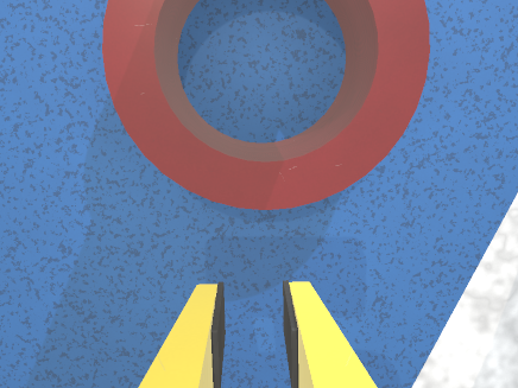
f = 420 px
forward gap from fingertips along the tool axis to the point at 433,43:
9 centimeters.
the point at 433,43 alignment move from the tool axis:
Right 8 centimeters, up 8 centimeters.
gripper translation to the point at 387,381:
Right 7 centimeters, down 9 centimeters, forward 9 centimeters.
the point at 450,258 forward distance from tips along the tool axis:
9 centimeters.
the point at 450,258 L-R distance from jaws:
Right 10 centimeters.
